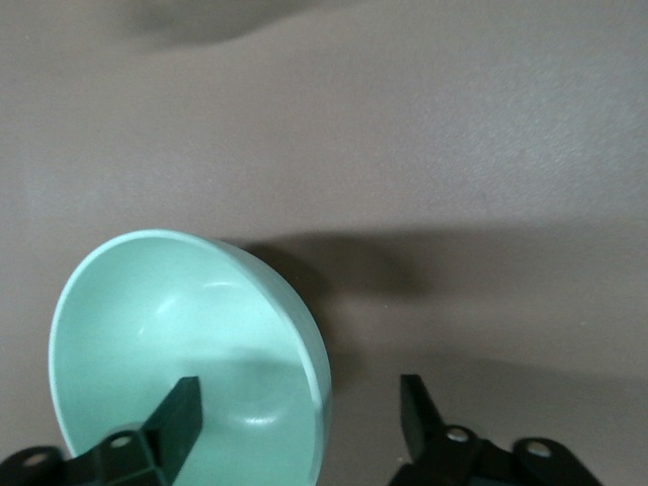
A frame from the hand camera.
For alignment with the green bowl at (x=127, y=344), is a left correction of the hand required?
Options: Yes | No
Yes
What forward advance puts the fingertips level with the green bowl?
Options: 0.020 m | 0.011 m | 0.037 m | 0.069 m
0.037 m
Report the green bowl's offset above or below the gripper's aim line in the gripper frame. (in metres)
0.004 m up.
